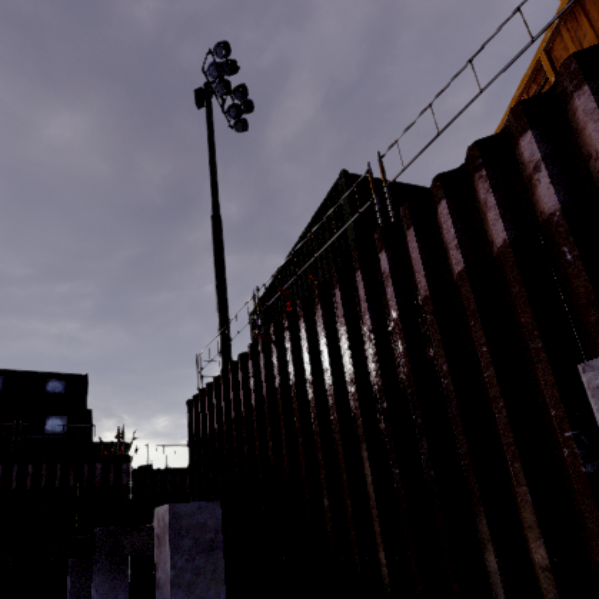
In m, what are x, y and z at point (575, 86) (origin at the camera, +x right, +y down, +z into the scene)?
(2.29, -1.75, 4.35)

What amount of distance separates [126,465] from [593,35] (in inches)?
737

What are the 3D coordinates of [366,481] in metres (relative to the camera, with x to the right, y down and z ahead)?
(0.83, 2.31, 5.62)

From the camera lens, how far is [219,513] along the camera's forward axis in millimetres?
4852

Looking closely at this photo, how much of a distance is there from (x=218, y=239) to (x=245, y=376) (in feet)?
19.7

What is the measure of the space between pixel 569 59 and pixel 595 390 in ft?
13.4

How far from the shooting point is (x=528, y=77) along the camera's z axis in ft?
21.7

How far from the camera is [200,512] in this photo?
4756 millimetres

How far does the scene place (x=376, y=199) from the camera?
6.93m

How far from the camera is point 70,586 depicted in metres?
11.3

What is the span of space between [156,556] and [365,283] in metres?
4.29

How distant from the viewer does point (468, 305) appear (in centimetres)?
484

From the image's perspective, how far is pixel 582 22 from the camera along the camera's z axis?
570cm

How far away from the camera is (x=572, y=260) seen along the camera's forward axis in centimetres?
405

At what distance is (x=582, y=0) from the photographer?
5.70m

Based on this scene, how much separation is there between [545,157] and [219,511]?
15.6ft

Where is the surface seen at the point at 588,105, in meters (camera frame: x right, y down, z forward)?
(2.33, -1.55, 4.22)
